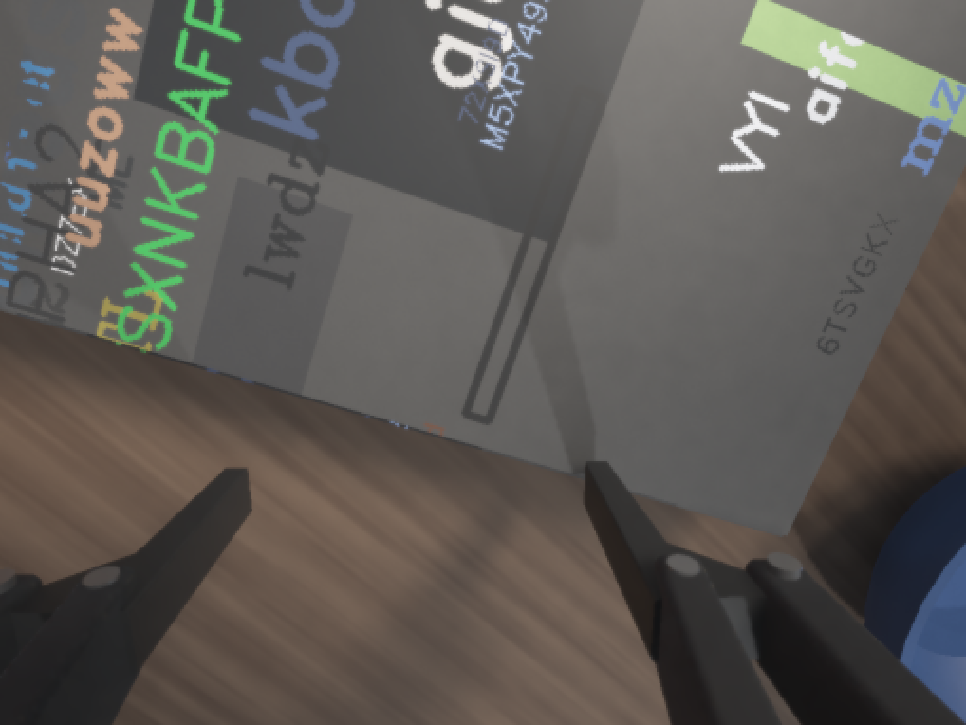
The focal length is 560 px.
the spot at pixel (873, 623) left/right of gripper	right
horizontal and vertical end effector correction for the book at (471, 114) (inches)	0.5 right / 3.1 up
range to the spot at pixel (862, 54) from gripper tips (inches)	5.1
remaining stroke from the jaw tips to the spot at pixel (873, 623) (inches)	0.4
